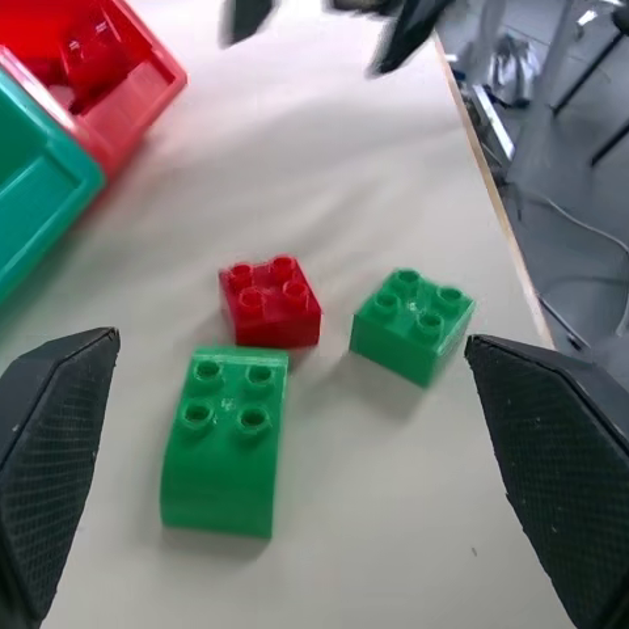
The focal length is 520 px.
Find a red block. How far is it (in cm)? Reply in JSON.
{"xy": [270, 304], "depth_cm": 18.8}
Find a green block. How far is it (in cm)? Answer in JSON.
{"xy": [220, 459], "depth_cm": 13.9}
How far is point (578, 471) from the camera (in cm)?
6.9
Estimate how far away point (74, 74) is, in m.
0.31
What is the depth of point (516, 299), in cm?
21.1
